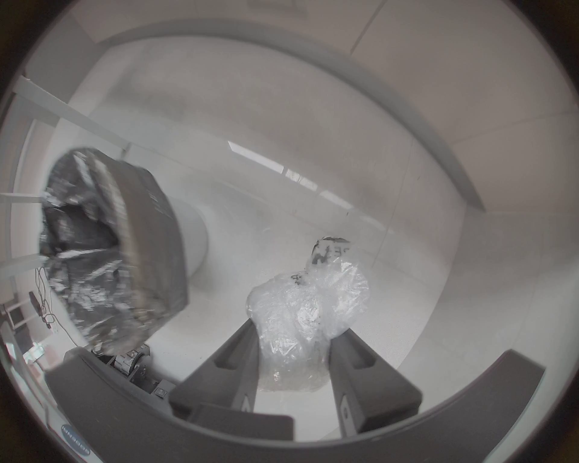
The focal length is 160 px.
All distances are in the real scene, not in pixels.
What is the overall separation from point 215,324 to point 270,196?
341 millimetres

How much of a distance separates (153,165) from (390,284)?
2.379 ft

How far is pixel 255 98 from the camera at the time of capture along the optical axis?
12.09 inches

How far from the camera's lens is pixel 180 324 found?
1.037ft

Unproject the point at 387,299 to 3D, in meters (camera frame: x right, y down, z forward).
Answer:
(0.305, 0.214, 0.419)

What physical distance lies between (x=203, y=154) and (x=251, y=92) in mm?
200

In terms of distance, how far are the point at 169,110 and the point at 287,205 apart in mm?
402

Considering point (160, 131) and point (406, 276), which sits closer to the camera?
point (160, 131)

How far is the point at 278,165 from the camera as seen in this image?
13.12 inches

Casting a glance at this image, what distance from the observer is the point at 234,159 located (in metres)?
0.316

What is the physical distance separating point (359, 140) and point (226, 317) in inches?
22.35

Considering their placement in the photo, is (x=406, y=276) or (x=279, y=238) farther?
(x=406, y=276)

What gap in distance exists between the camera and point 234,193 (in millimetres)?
324

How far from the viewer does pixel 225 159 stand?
12.32 inches

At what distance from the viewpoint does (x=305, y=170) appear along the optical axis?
344mm

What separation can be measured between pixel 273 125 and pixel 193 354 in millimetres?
642

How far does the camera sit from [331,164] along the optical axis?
353mm

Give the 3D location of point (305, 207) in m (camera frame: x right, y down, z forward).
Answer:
(0.036, -0.055, 0.352)

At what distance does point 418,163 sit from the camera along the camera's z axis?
0.404m

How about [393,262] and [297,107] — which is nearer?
[297,107]

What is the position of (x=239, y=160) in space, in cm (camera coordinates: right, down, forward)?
(-11.1, -15.7, 31.8)
